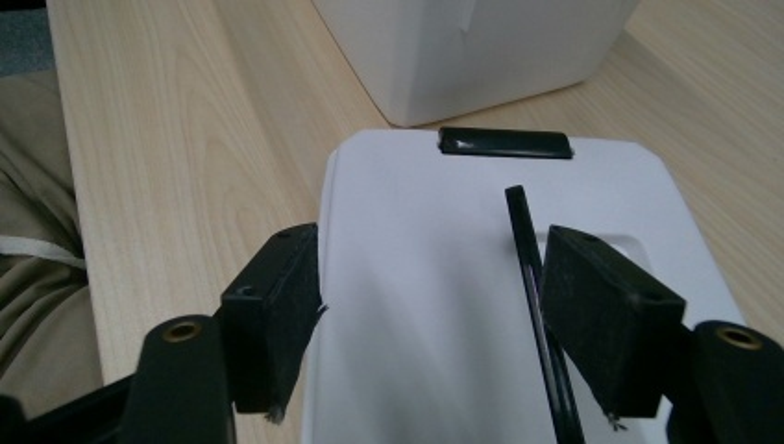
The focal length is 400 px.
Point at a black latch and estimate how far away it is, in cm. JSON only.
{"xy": [503, 143], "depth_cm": 20.0}
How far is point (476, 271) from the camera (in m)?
0.17
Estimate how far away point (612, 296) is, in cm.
7.3
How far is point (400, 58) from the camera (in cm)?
19.9
